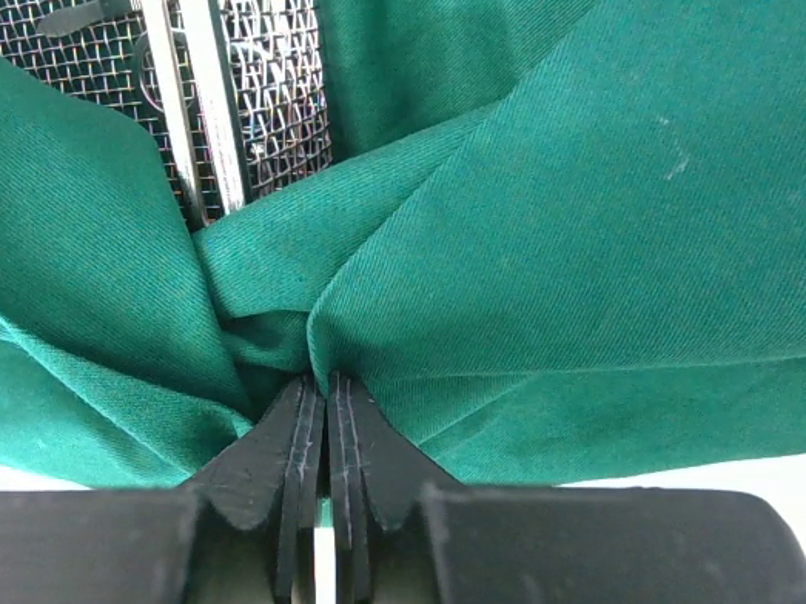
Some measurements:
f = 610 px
Say whether the cloth at (558, 253) is less than 0.042 m from the pincer tips.
No
